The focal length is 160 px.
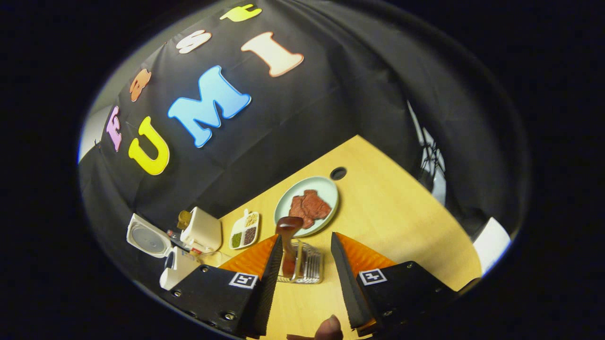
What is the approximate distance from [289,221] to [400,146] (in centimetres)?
62.2

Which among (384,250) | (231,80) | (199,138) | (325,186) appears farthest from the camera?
(199,138)

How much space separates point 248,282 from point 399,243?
0.254 metres

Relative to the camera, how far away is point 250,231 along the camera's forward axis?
46.0cm

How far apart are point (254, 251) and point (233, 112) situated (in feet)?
2.042

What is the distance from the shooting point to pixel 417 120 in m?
0.461

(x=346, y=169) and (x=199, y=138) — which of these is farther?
(x=199, y=138)

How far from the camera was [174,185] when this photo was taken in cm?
63.0

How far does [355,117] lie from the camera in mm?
577

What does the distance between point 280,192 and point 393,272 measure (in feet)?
1.688

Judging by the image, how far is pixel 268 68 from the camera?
459mm

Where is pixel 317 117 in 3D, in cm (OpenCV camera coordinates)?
(6.0, -25.4, 57.7)

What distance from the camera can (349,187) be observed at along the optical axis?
0.378 meters

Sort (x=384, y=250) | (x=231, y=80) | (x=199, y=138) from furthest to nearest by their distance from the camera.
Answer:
(x=199, y=138)
(x=231, y=80)
(x=384, y=250)

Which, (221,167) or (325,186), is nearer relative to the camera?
(325,186)

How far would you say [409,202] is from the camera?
0.244m

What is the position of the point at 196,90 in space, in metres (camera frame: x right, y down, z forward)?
(-0.473, -0.417, 0.449)

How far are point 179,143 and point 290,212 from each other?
65.2 centimetres

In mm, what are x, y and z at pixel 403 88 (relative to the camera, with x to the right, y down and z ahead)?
(359, -343, 365)

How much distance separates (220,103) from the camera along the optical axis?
0.513 m

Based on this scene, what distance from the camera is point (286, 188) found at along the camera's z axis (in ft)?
1.799

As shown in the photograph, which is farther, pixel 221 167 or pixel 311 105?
pixel 221 167

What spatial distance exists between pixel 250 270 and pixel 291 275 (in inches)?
5.89
